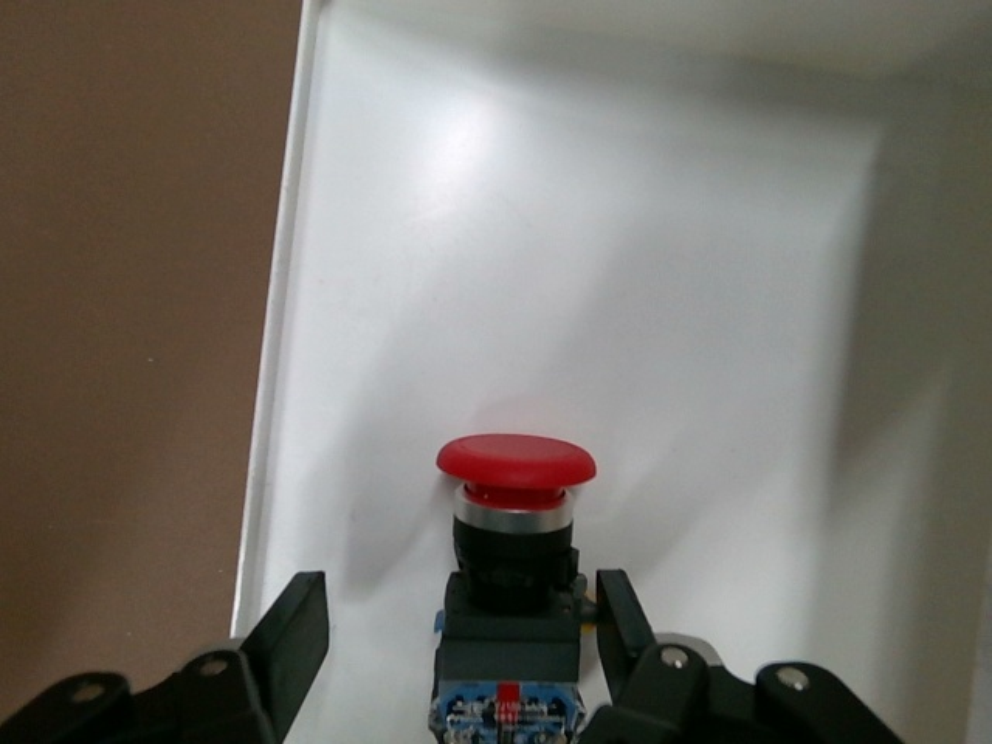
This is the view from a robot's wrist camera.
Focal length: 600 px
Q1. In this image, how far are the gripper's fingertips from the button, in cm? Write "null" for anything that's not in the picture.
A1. Roughly 3.1 centimeters

